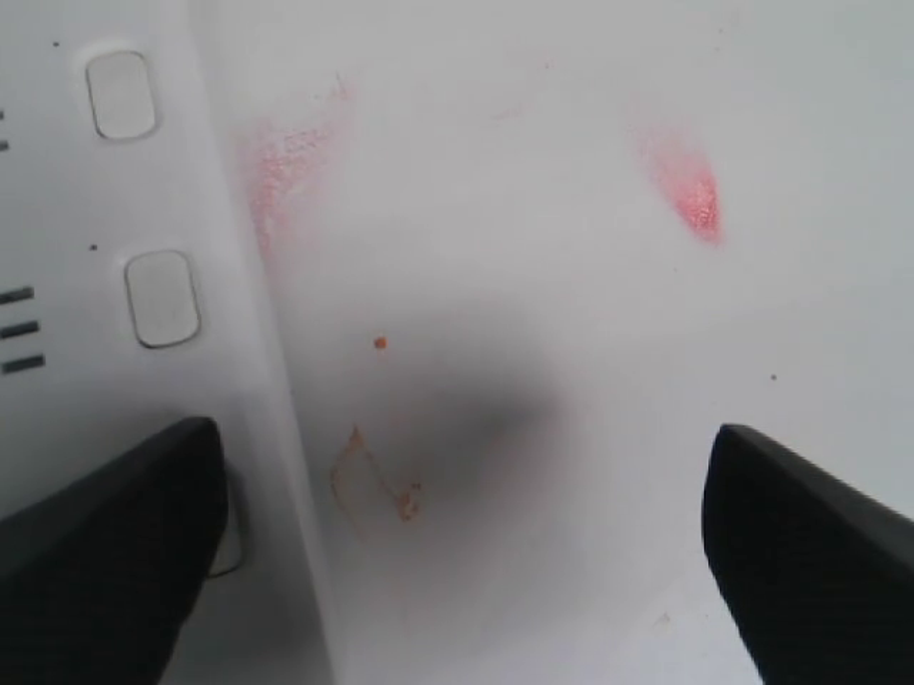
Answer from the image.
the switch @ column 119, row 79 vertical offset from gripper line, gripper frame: up 6.8 cm
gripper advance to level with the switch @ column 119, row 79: 4.5 cm
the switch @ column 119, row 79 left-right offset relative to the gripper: left 6.6 cm
